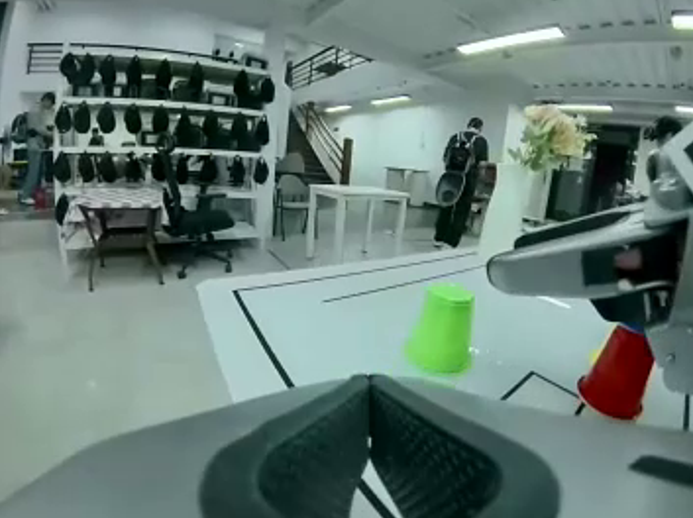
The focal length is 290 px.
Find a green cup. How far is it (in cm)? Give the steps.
Location: (442, 328)
Edge pixels: (412, 327), (471, 331)
Span in the image = sqrt((471 - 412)**2 + (331 - 327)**2) = 59 px
Actual span ~ 5.9 cm
Depth = focal length * actual span / span in the image = 290 * 5.9 / 59 = 29.0 cm
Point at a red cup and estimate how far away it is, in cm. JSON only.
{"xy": [619, 373], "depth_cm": 20.5}
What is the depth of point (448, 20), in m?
3.07
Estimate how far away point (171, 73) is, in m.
2.26
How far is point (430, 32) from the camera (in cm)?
347.5
